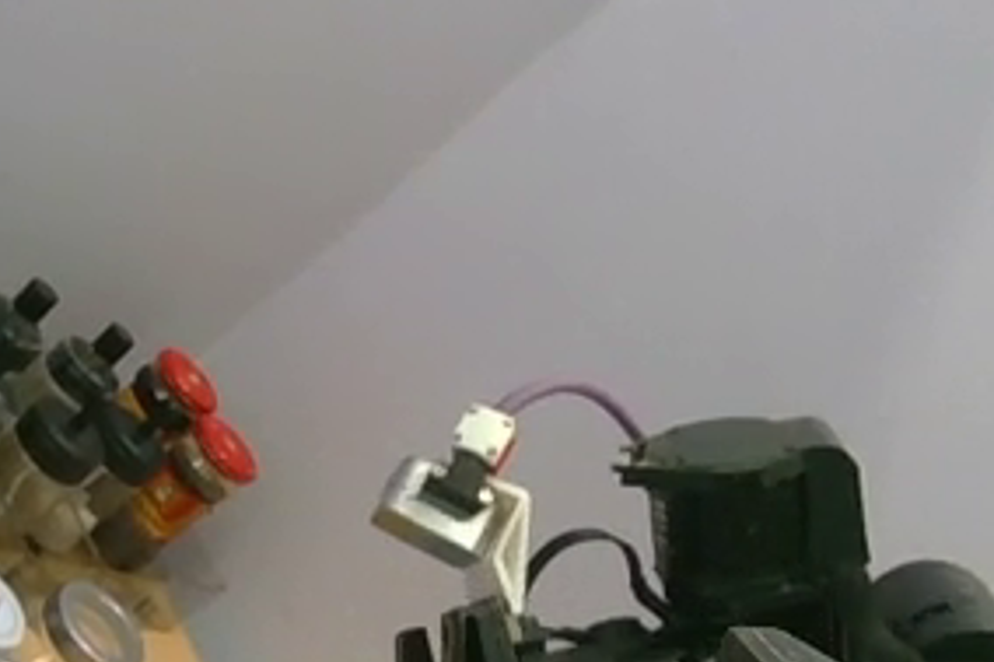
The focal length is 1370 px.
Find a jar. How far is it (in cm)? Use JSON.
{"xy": [211, 460], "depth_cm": 106.3}
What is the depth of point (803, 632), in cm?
46.8
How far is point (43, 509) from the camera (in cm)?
97.6
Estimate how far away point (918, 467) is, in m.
0.91
